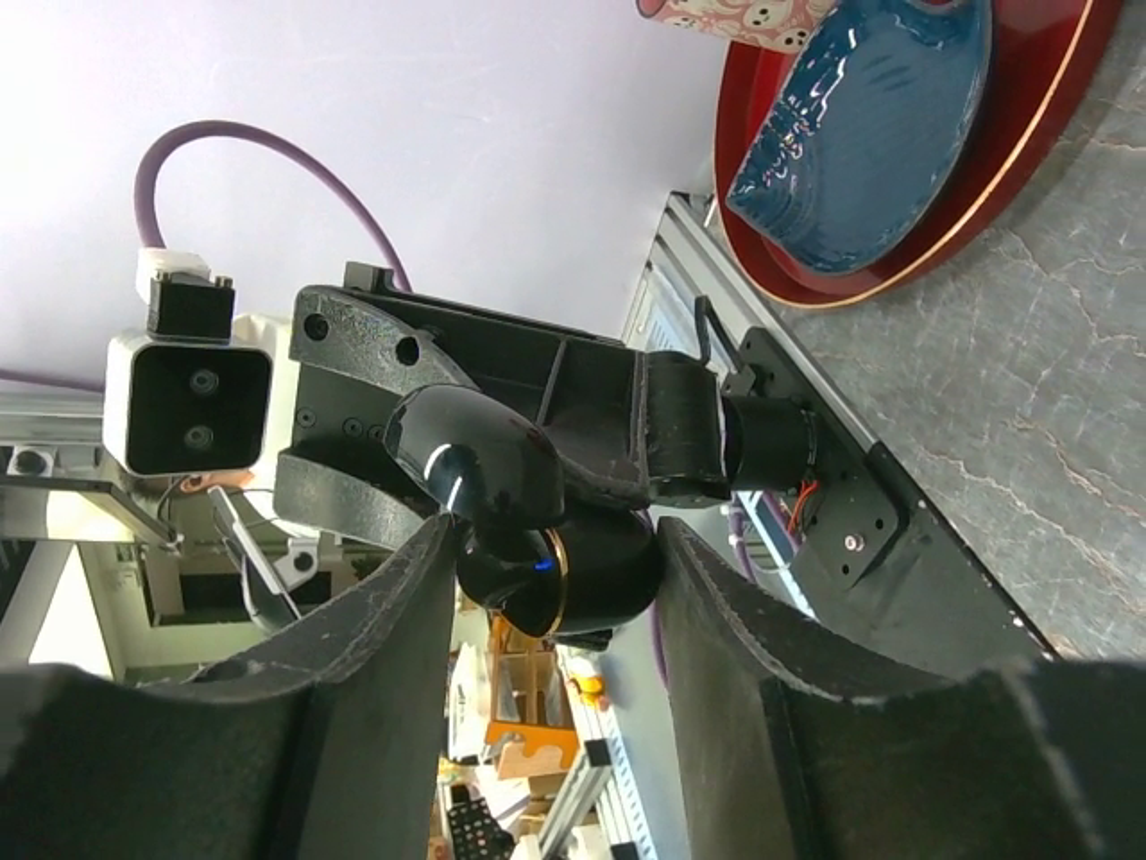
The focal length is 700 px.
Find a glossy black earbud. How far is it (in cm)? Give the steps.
Location: (468, 448)
Edge pixels: (452, 511), (508, 409)
Apparent size = √((508 - 452)² + (511 - 409)²) = 116 px
Real size ≈ 2.0 cm
Distance from the camera = focal length × real size / apparent size = 700 × 2.0 / 116 = 12.1 cm
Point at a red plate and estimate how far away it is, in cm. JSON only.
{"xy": [1048, 40], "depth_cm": 31.5}
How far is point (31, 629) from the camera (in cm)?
410.6
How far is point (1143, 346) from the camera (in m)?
0.277
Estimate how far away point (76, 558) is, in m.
4.771
